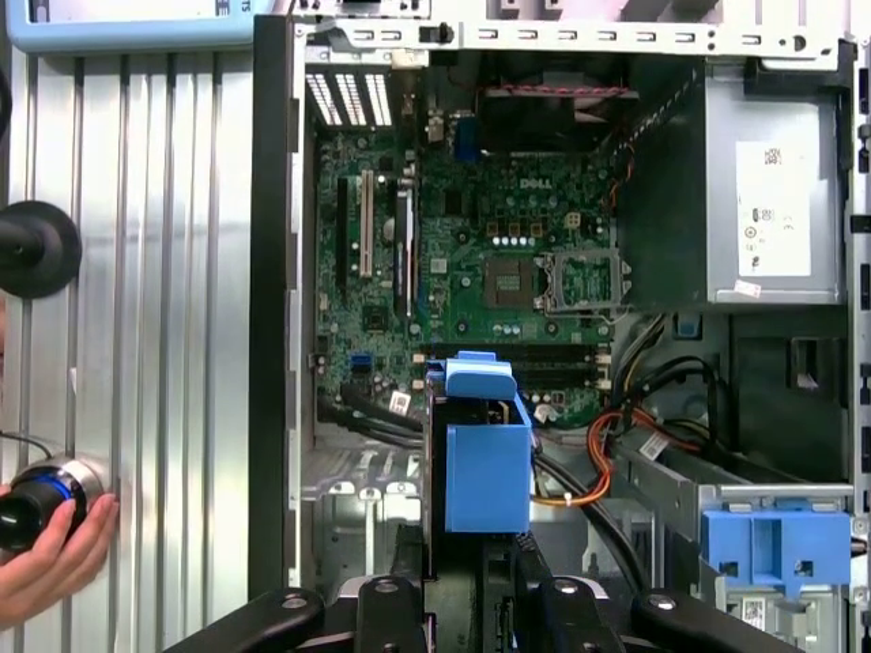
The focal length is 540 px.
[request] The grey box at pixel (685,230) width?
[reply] around 147 millimeters
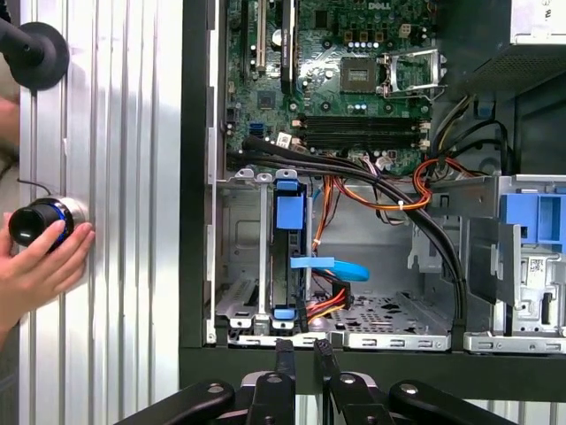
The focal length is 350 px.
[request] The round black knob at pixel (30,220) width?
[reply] around 35 millimeters
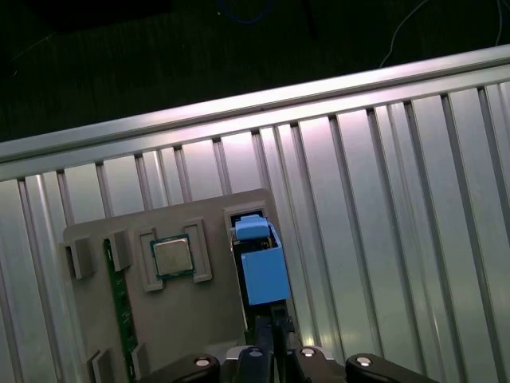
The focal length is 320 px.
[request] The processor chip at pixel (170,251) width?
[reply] around 35 millimeters
